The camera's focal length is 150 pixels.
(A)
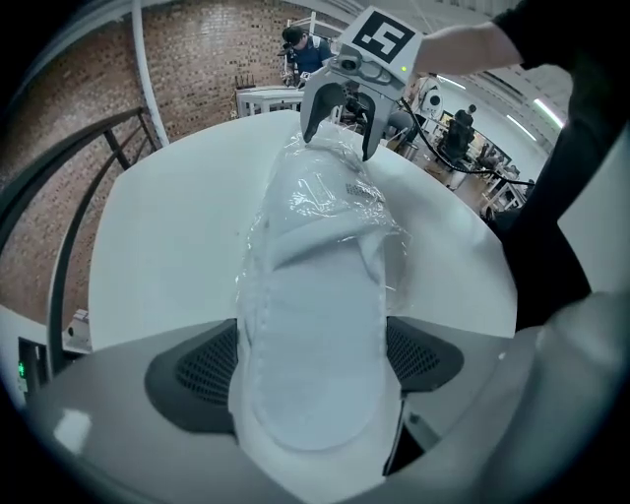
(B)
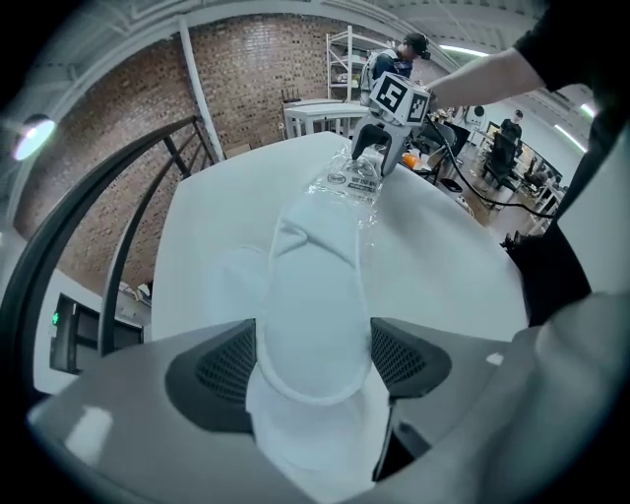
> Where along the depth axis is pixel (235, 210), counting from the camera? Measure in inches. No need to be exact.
11
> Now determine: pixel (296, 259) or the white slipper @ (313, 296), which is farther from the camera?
pixel (296, 259)
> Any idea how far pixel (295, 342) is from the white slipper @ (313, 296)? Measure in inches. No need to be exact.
2
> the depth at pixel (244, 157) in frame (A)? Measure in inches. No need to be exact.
9
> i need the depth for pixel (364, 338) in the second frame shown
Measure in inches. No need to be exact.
5
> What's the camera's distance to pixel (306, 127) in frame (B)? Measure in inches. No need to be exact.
41
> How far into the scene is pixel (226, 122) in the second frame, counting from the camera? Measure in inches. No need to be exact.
68
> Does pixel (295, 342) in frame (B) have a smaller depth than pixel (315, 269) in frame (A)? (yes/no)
No.
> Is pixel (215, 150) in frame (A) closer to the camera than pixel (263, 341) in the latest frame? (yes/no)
No.
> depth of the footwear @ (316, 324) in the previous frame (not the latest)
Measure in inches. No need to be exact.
3
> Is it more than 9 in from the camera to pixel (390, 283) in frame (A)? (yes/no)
No.
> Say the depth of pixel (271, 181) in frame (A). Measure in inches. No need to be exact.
8
